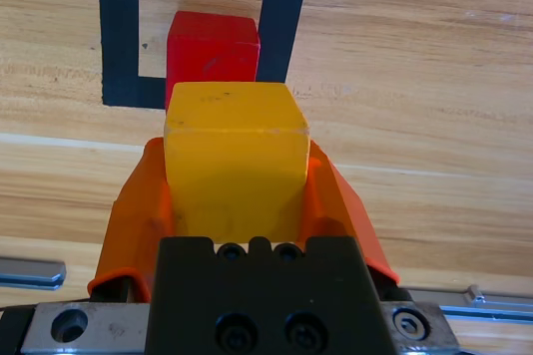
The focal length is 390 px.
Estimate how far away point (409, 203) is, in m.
0.27
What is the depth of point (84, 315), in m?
0.08
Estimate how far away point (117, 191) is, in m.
0.26
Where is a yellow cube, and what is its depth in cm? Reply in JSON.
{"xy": [236, 150], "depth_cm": 11.4}
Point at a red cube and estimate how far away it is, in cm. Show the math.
Pixel: (213, 55)
Edges: (167, 59), (258, 62)
Size in pixels = sqrt((258 - 167)^2 + (62 - 59)^2) = 91 px
Physical size: about 3.9 cm
Distance = focal length * physical size / size in pixels = 390 * 3.9 / 91 = 16.7 cm
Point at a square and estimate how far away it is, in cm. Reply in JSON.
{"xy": [118, 2], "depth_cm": 19.8}
